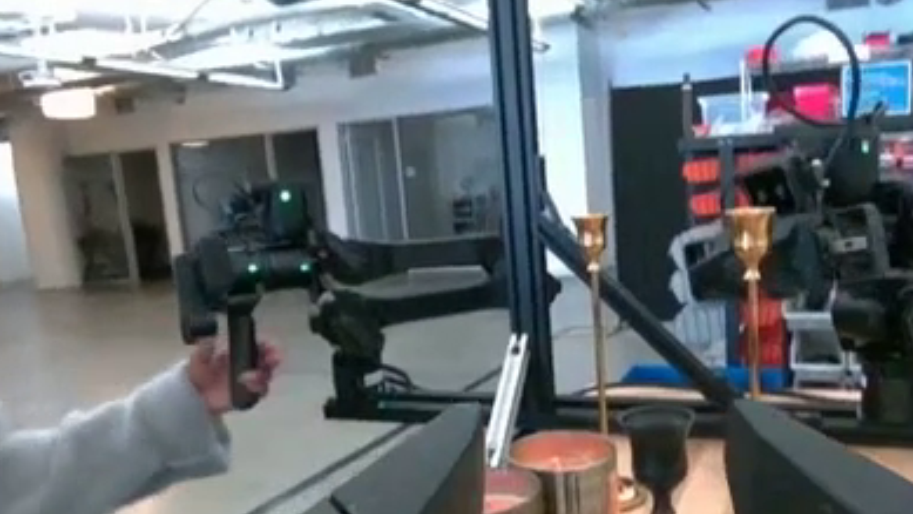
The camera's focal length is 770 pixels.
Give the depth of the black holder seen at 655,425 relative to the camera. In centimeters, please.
32 cm

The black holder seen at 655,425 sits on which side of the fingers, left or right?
Right

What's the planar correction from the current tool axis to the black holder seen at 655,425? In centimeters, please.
Right: 4 cm and down: 10 cm

